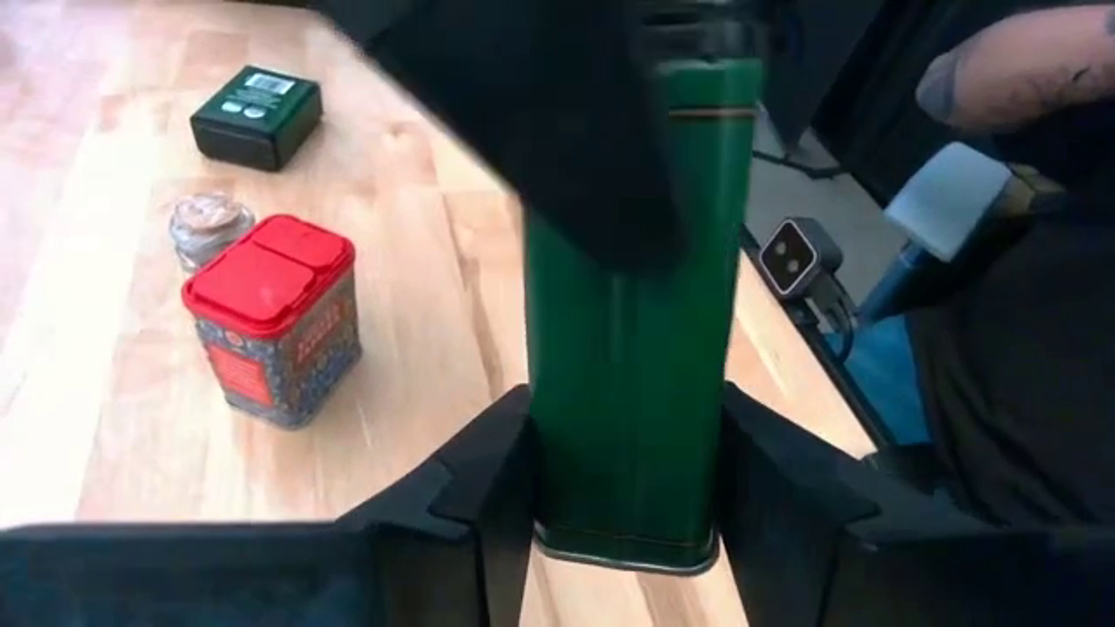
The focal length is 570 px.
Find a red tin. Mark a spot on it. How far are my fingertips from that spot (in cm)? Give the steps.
Where the fingertips would meet: at (614, 418), depth ~ 11.0 cm
Red tin: at (269, 296), depth ~ 23.1 cm
Ahead = object depth - fingertip depth = 23.1 - 11.0 = 12.1 cm
Right of the fingertips ~ -13.1 cm
Down from the fingertips ~ -2.8 cm
Total distance = sqrt(ahead**2 + right**2 + down**2) = sqrt(12.1**2 + (-13.1)**2 + (-2.8)**2) = 18.1 cm
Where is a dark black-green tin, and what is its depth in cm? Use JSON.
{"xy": [256, 119], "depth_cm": 38.4}
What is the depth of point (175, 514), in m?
0.24
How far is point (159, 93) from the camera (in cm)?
43.2
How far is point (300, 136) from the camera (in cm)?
42.1
